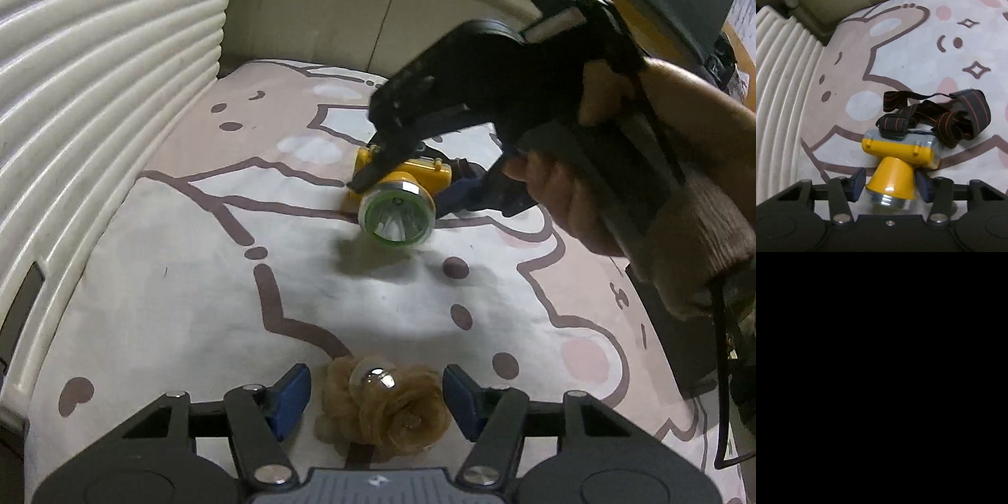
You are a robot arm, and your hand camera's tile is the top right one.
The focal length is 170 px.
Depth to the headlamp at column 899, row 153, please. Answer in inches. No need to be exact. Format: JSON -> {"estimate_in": 5}
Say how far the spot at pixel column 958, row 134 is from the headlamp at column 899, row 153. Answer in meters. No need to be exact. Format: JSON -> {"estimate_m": 0.05}
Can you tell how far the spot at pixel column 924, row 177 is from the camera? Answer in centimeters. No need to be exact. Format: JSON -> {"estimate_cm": 10}
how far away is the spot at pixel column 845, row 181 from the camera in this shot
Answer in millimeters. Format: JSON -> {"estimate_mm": 96}
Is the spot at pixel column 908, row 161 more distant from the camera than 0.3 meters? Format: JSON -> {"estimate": false}
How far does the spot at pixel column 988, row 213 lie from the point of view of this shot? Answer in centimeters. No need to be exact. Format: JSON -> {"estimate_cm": 5}
